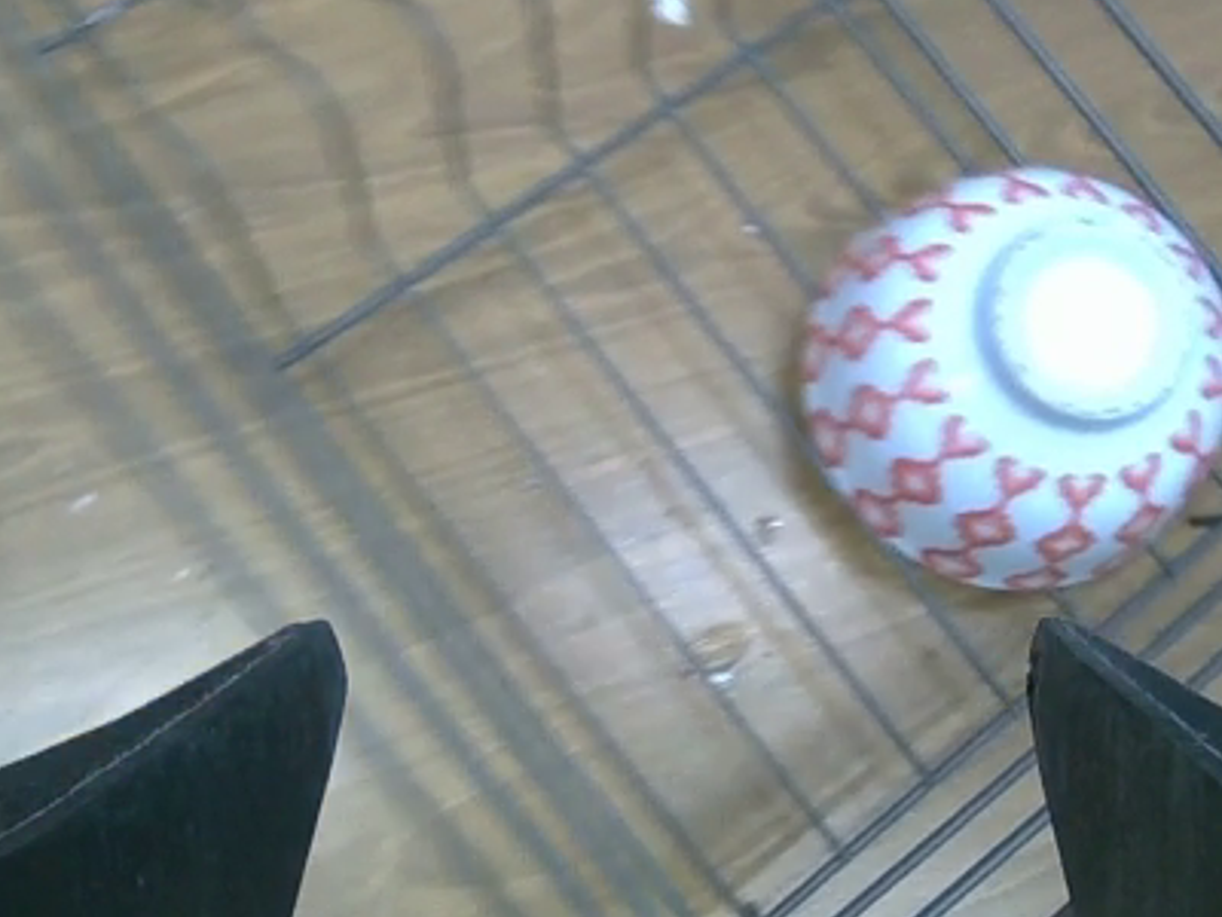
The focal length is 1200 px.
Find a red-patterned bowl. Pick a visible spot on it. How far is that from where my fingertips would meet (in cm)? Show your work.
Where the fingertips would meet: pixel (680, 654), depth ≈ 14.9 cm
Red-patterned bowl: pixel (1015, 349), depth ≈ 27.9 cm
Forward = object depth - fingertip depth = 27.9 - 14.9 = 13.0 cm
Right of the fingertips ≈ 7.3 cm
Down from the fingertips ≈ -5.3 cm
Distance = √(forward² + right² + down²) = √(13.0² + 7.3² + (-5.3)²) = 15.8 cm
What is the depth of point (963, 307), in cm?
28.8
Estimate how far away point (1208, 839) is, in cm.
9.4
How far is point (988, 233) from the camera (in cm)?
29.4
